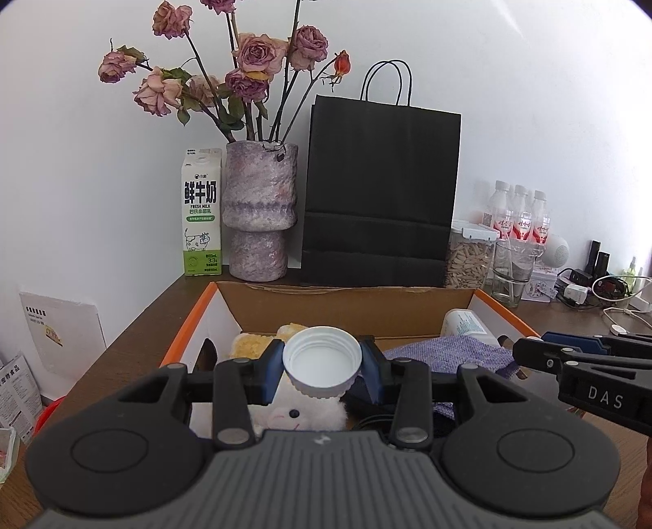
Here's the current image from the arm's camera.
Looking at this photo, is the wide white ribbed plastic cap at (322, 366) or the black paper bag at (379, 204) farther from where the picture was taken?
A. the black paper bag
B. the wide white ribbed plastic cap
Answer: A
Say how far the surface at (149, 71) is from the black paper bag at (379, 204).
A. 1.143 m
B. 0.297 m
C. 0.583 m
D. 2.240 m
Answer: C
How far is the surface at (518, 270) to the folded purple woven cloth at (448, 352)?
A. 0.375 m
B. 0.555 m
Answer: A
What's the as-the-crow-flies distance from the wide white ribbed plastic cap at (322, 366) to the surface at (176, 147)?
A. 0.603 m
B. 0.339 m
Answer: A
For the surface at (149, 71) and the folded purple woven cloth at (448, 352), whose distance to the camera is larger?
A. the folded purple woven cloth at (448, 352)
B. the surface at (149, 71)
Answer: B
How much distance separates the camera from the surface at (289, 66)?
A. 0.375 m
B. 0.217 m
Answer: A
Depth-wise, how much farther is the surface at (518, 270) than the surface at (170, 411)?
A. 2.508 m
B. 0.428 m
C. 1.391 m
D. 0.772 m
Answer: B
